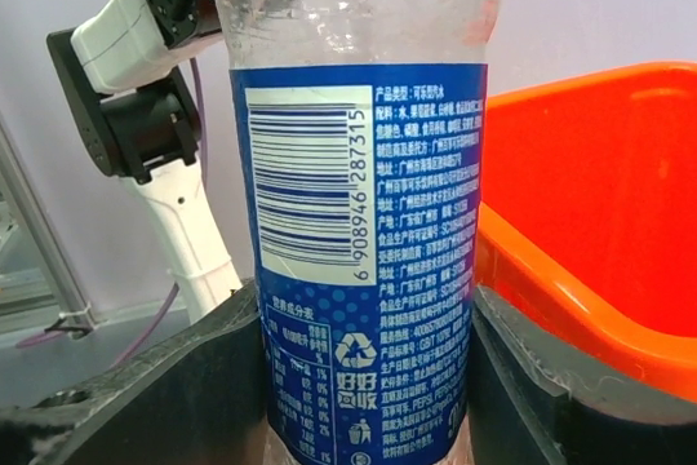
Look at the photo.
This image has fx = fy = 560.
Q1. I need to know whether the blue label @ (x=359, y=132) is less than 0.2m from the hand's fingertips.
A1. Yes

